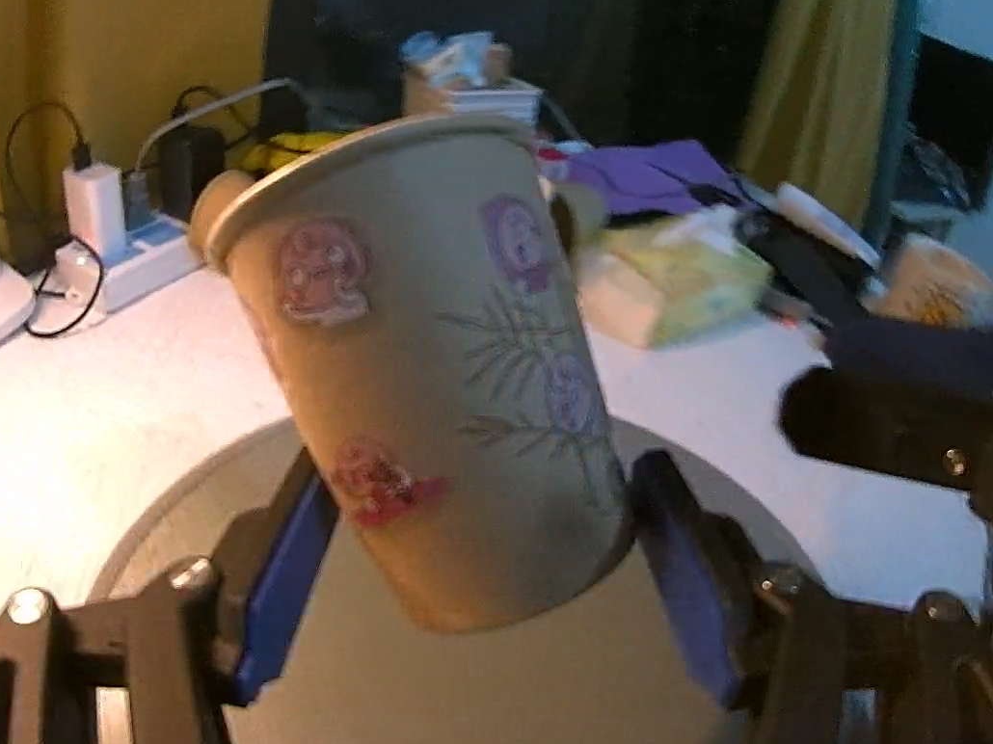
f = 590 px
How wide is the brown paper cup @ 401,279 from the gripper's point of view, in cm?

5.1

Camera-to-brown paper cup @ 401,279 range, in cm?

8.5

